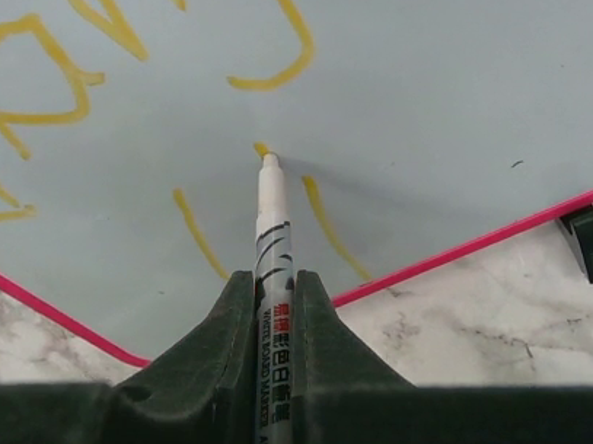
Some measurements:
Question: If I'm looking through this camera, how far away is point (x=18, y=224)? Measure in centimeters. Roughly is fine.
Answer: Estimated at 19 centimeters.

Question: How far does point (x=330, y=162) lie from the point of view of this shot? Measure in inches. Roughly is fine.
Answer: Depth: 7 inches.

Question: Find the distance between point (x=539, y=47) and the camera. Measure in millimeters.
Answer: 164 millimeters, roughly.

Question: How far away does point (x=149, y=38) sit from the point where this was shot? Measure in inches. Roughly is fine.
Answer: I'd say 6 inches.

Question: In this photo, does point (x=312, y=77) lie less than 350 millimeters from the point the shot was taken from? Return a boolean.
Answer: true

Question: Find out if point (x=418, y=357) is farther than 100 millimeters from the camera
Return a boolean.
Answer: true

